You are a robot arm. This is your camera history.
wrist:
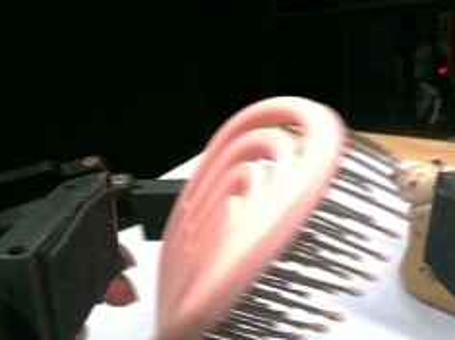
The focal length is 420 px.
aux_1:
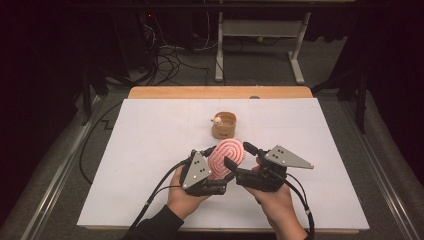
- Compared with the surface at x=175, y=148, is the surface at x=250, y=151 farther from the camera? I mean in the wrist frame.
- nope
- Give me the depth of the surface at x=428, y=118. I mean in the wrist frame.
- approximately 1.85 metres
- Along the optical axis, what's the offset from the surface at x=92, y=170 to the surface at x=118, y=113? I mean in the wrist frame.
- approximately 1.12 metres
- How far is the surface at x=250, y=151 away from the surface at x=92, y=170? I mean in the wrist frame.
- approximately 0.08 metres
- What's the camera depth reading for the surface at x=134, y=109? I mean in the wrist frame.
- approximately 1.33 metres
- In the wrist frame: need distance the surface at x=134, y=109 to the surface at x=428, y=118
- approximately 1.30 metres
